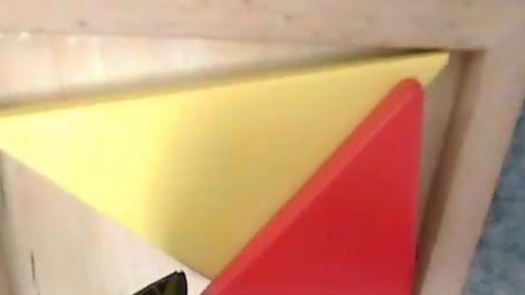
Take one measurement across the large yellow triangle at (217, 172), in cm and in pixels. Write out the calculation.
Physical size ≈ 4.1 cm
Edges: (205, 81), (229, 259)
Size in the image = √((229 − 205)² + (259 − 81)²) = 180 px
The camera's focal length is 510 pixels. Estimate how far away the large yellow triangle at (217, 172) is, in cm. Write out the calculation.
Depth = focal length × physical size ÷ size in the image = 510 × 4.1 ÷ 180 = 11.6 cm
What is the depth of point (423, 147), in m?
0.115
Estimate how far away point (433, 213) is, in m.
0.119
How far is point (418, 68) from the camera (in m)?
0.100
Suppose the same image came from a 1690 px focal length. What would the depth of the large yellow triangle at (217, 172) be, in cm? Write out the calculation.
Depth = focal length × physical size ÷ size in the image = 1690 × 4.1 ÷ 180 = 38.5 cm
